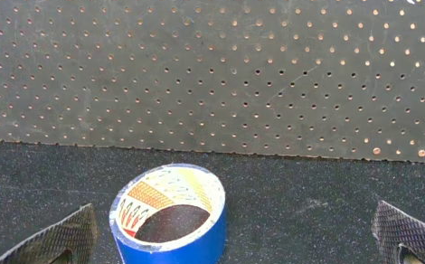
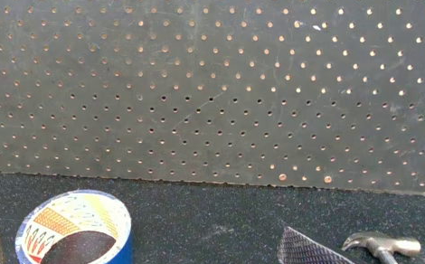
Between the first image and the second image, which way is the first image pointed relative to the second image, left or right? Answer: left
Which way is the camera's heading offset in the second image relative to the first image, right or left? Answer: right
